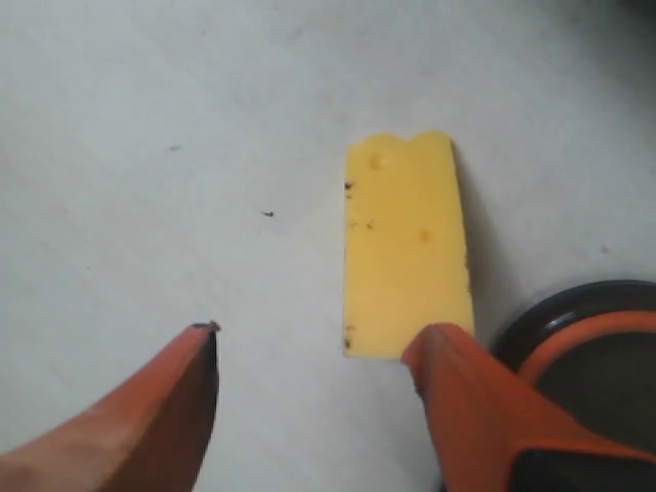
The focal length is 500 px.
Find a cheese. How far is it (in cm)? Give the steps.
Position in the image: (406, 276)
Edges: (345, 244), (464, 244)
Size in the image = 464 − 345 = 119 px
Actual size ≈ 3.2 cm
Distance from the camera = focal length × actual size ÷ size in the image = 500 × 3.2 ÷ 119 = 13.4 cm
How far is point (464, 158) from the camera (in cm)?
15.4
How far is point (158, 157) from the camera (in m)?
0.170
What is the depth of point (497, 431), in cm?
7.8
